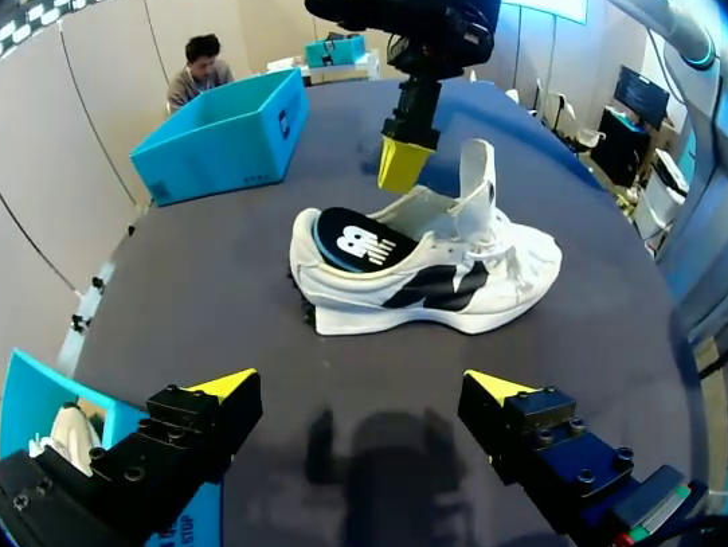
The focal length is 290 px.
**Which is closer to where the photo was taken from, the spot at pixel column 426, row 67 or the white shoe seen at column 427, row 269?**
That's the spot at pixel column 426, row 67.

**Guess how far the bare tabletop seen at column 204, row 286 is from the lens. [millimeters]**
It's roughly 339 millimeters from the lens.

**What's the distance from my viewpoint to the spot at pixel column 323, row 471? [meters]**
The camera is 0.204 meters from the spot at pixel column 323, row 471.

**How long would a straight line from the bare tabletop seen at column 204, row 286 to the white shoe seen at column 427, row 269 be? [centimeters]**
The distance is about 29.0 centimeters.

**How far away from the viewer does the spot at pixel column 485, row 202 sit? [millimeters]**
I'd estimate 167 millimeters.

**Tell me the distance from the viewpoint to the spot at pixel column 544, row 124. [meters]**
The spot at pixel column 544, row 124 sits about 1.575 meters away.

